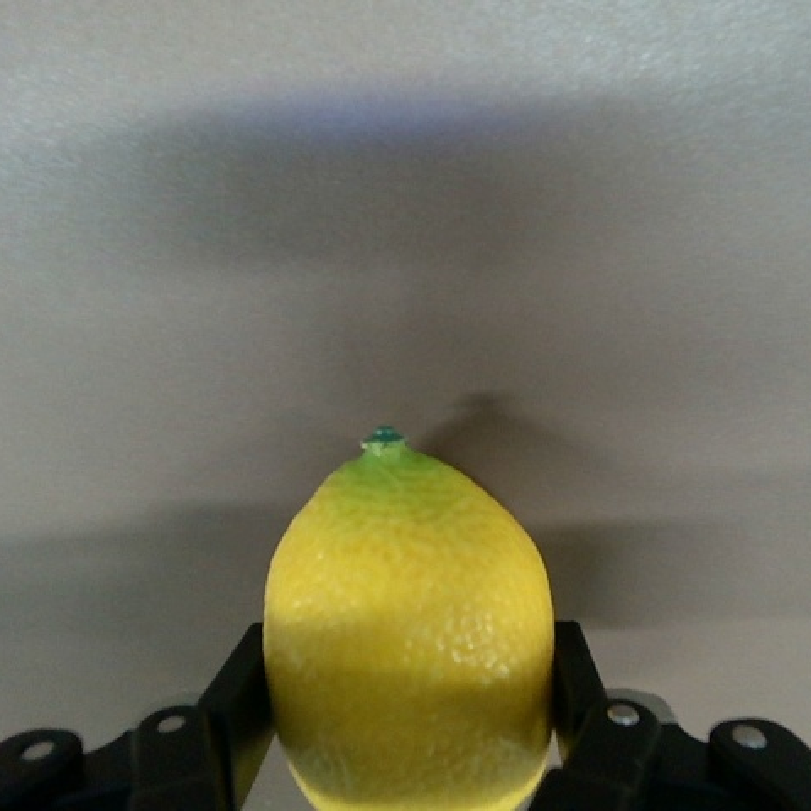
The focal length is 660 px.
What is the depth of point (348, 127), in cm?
13.1
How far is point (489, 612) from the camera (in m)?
0.122
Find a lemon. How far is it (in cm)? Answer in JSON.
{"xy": [408, 604], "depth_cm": 11.8}
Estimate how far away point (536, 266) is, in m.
0.139
